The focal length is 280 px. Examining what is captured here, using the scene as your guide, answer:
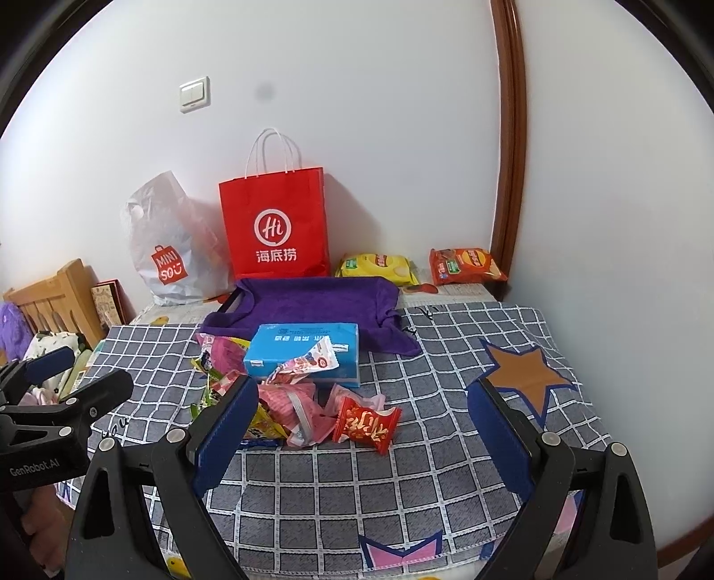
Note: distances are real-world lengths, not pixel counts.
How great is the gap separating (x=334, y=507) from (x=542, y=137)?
771 mm

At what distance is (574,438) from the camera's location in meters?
0.249

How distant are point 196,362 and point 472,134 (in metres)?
0.762

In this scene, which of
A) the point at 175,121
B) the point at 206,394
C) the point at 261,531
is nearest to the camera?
the point at 261,531

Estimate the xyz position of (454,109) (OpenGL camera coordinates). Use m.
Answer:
(0.226, 0.478, -0.525)

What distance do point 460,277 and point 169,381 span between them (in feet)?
2.167

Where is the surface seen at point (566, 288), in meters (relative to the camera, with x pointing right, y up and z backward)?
(0.428, 0.032, -0.465)

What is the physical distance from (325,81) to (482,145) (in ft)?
1.372

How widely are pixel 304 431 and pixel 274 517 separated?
107 mm

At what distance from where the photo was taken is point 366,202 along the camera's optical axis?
0.653 meters

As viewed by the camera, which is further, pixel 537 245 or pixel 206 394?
pixel 537 245

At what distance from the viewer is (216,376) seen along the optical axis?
1.027 ft

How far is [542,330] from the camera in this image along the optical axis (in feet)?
1.635

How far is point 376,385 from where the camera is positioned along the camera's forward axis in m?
0.376

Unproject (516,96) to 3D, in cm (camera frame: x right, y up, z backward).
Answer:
(38.2, 51.4, -45.5)

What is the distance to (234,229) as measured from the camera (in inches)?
21.92

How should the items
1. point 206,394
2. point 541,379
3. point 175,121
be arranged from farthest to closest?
point 175,121 → point 541,379 → point 206,394

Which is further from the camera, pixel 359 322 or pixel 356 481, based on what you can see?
pixel 359 322

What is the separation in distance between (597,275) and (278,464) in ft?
1.909

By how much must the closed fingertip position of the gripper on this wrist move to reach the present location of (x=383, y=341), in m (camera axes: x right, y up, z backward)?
(0.031, -0.023, -0.303)

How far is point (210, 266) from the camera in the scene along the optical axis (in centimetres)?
57.7

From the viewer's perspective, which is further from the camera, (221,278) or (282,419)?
(221,278)

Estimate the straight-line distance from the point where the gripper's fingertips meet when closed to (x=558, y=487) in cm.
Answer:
9.8

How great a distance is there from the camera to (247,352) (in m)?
0.356

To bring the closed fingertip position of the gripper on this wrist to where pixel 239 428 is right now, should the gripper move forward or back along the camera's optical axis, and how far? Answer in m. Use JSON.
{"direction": "back", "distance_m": 0.040}

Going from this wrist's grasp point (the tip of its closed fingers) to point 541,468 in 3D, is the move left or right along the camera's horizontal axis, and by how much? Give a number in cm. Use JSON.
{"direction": "right", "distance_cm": 5.0}

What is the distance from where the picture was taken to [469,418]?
309 millimetres
